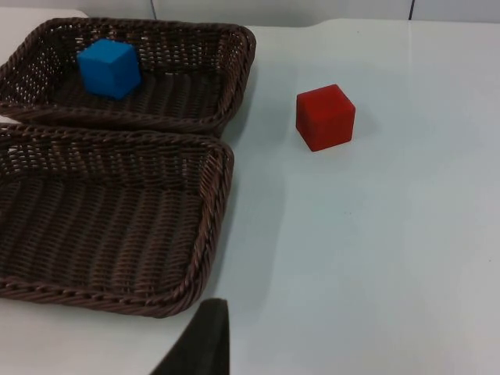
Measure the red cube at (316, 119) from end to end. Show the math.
True span ≈ 7.0 cm
Endpoints: (296, 125), (354, 109)
Span in pixels = √((354 - 296)² + (125 - 109)²) = 60 px
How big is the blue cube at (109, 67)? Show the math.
True span ≈ 7.7 cm
Endpoints: (101, 39), (118, 99)
Span in pixels = √((118 - 101)² + (99 - 39)²) = 62 px
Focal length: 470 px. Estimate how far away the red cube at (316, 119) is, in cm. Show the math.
Depth = focal length × true span / span in pixels = 470 × 7.0 / 60 = 54.8 cm
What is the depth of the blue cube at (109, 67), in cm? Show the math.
Depth = focal length × true span / span in pixels = 470 × 7.7 / 62 = 58.4 cm
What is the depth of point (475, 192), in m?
0.487
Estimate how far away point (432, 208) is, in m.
0.477
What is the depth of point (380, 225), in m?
0.468
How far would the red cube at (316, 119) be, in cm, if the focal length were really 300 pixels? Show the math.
Depth = focal length × true span / span in pixels = 300 × 7.0 / 60 = 35.0 cm
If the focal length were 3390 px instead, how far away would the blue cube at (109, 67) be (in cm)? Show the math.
Depth = focal length × true span / span in pixels = 3390 × 7.7 / 62 = 421.0 cm
